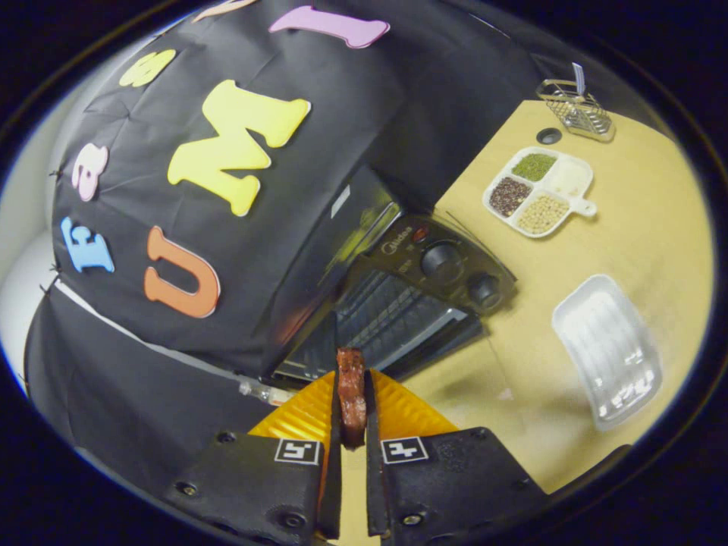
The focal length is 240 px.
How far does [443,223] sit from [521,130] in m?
0.405

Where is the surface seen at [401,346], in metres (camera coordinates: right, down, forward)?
(0.054, 0.118, 0.329)

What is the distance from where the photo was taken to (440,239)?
0.608 ft

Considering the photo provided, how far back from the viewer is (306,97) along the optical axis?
40.0 cm

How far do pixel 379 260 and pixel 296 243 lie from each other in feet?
1.476

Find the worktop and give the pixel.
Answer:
(620, 227)

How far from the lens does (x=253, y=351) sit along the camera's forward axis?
768 mm

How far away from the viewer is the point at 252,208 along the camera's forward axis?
1.775ft

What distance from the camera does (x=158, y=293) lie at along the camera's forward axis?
619mm

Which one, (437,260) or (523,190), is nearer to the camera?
(437,260)

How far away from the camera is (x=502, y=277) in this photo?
216mm

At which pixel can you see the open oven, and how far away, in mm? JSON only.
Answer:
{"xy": [392, 303], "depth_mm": 389}

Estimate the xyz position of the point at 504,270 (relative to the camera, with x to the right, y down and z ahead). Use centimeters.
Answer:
(13.9, -0.4, 21.3)

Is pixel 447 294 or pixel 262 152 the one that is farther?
pixel 262 152

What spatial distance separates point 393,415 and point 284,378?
0.937ft

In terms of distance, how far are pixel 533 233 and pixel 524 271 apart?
0.058m

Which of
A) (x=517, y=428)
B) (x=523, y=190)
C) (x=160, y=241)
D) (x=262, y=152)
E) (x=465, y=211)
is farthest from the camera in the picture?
(x=160, y=241)

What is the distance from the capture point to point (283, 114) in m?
0.422

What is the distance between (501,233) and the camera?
316mm
